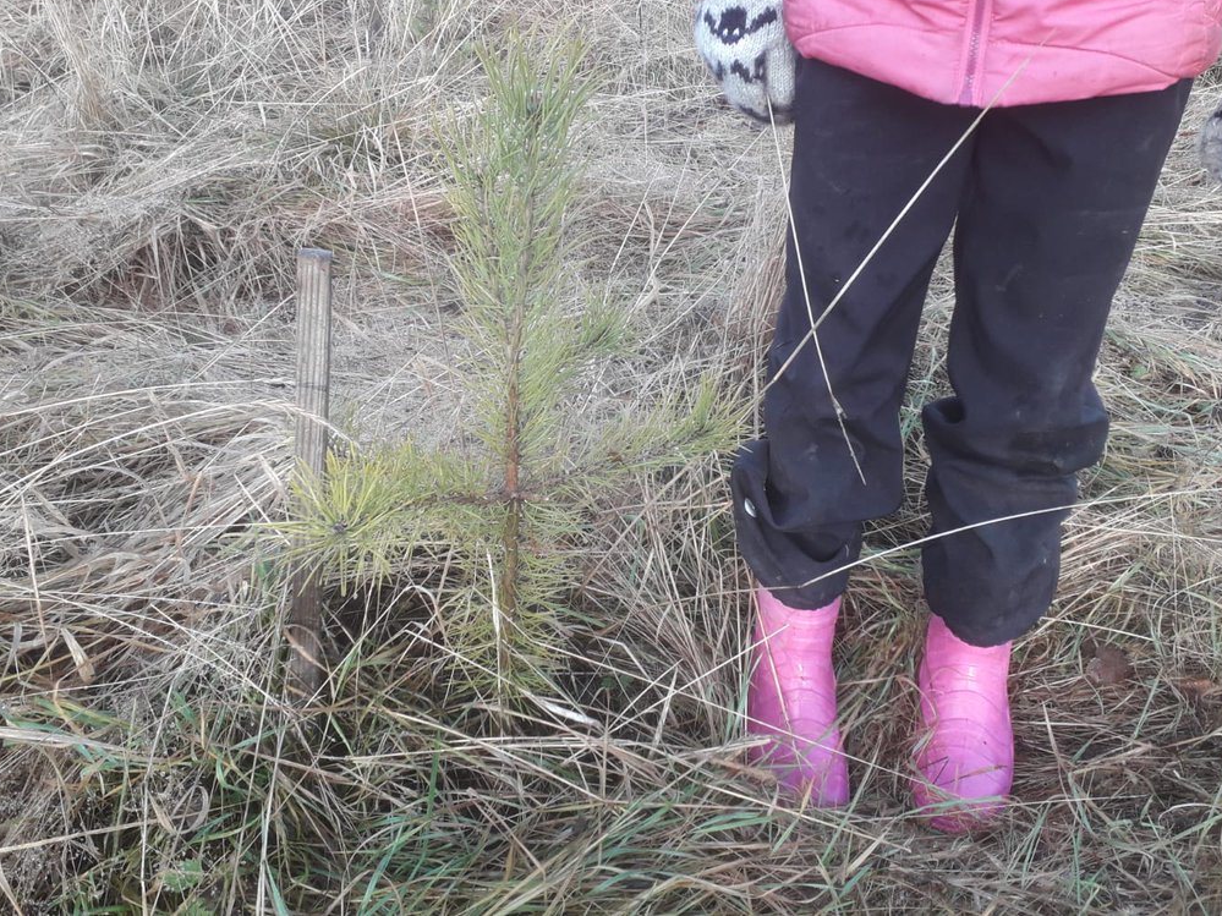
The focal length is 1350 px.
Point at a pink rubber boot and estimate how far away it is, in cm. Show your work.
Location: (796, 701)
Edges: (783, 603), (811, 804)
Size in pixels = √((811 - 783)² + (804 - 603)²) = 203 px
Real size ≈ 18.1 cm
Depth = focal length · real size / size in pixels = 1350 · 18.1 / 203 = 120.4 cm
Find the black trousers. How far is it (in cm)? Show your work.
Location: (997, 343)
Edges: (834, 598), (1006, 109)
Size in pixels = √((1006 - 834)² + (598 - 109)²) = 518 px
Real size ≈ 40.9 cm
Depth = focal length · real size / size in pixels = 1350 · 40.9 / 518 = 106.6 cm
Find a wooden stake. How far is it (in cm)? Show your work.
Location: (307, 454)
Edges: (303, 696), (316, 247)
Size in pixels = √((316 - 303)² + (696 - 247)²) = 449 px
Real size ≈ 34.8 cm
Depth = focal length · real size / size in pixels = 1350 · 34.8 / 449 = 104.6 cm
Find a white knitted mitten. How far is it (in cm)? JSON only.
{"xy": [749, 38], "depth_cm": 103.2}
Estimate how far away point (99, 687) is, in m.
1.136
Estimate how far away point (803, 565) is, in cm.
116.2
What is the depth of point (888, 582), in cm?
132.0
